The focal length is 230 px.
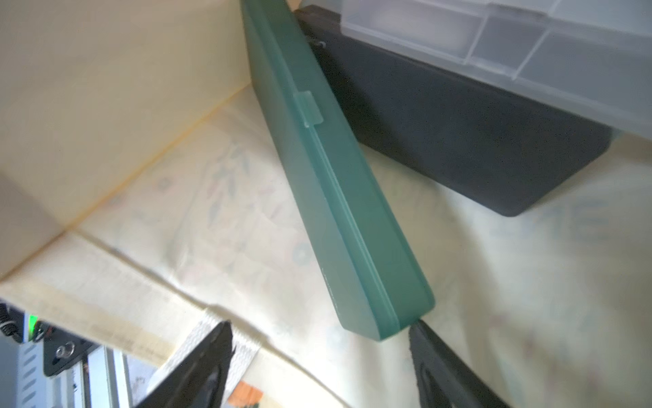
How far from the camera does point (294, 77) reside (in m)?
0.134

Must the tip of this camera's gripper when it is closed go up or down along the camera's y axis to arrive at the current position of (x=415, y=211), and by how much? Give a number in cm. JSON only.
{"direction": "up", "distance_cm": 4.4}

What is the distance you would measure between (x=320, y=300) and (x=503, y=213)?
15.0 centimetres

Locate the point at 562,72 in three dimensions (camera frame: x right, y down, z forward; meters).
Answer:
(0.112, -0.056, 0.106)

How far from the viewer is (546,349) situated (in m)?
0.140

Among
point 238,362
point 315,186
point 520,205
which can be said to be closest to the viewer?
point 315,186

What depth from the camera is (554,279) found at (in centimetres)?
14.9

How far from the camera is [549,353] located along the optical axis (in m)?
0.139

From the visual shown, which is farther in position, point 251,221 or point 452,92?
point 251,221

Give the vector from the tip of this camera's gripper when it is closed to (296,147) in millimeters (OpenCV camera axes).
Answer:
(-15, -82, 44)

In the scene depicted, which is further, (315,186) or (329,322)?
(329,322)

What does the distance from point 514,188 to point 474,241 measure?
4.2cm

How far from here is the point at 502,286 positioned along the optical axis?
0.155 m

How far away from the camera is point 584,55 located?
0.098 meters

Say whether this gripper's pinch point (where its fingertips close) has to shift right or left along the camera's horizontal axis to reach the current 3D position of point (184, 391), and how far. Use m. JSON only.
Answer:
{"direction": "left", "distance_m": 0.039}

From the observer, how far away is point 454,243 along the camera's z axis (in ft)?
0.556

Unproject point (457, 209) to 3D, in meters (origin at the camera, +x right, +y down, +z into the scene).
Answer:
(0.105, 0.005, 0.176)

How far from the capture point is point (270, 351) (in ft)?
0.594

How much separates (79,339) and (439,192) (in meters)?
0.361

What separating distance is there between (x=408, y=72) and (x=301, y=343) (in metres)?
0.193

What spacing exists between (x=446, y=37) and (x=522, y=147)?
7.3cm

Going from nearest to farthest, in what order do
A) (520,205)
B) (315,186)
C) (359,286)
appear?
(359,286), (315,186), (520,205)

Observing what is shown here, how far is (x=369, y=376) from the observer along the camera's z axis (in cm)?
15.9

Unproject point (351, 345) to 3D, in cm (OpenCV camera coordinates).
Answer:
(2.2, 9.7, 16.7)

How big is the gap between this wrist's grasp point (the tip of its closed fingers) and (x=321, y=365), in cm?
9.6

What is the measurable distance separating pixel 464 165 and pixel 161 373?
0.966 feet
